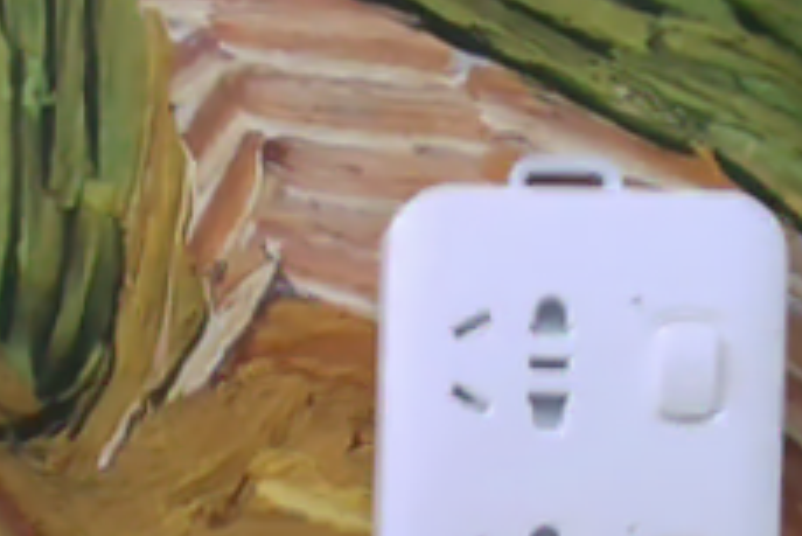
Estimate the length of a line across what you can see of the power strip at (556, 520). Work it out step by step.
Actual size ≈ 7.4 cm
Edge pixels: (379, 516), (774, 526)
Apparent size = √((774 − 379)² + (526 − 516)²) = 395 px
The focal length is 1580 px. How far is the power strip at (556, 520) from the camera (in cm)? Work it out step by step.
Distance = focal length × actual size / apparent size = 1580 × 7.4 / 395 = 29.6 cm
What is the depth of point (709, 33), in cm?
32.1
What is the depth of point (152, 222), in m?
0.318
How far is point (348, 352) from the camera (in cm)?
31.9
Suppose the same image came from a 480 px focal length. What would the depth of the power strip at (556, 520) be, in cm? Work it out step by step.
Distance = focal length × actual size / apparent size = 480 × 7.4 / 395 = 9.0 cm
